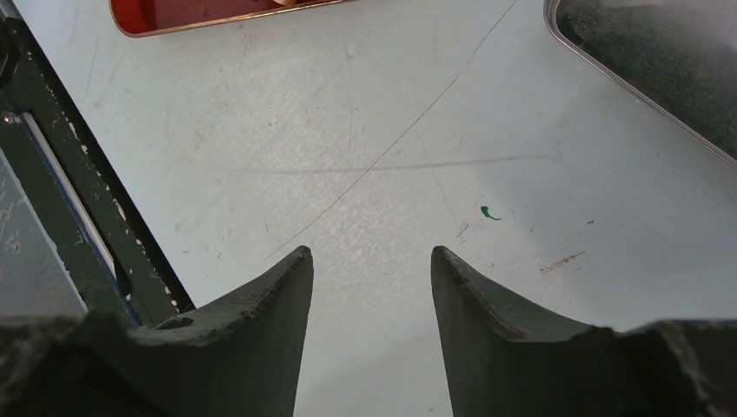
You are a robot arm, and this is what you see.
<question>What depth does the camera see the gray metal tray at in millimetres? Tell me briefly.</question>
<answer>The gray metal tray lies at roughly 169 mm from the camera.</answer>
